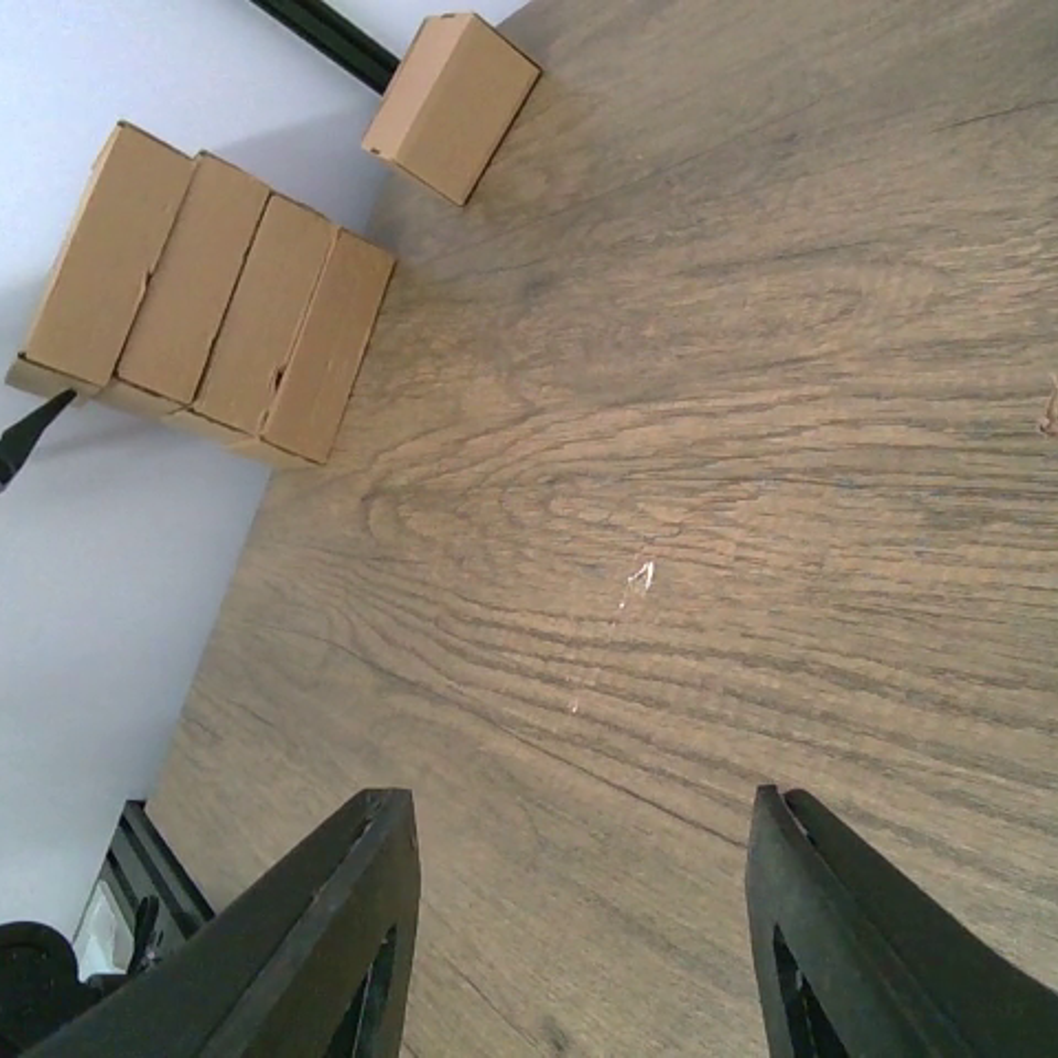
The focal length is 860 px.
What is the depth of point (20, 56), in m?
0.681
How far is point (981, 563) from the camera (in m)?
0.248
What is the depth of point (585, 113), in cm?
53.6
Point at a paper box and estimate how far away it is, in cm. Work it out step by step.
Location: (164, 362)
Edge pixels: (141, 413), (239, 170)
Size in pixels = √((239 − 141)² + (413 − 170)²) = 262 px
Real size ≈ 19.2 cm
Distance from the camera = focal length × real size / size in pixels = 860 × 19.2 / 262 = 63.0 cm
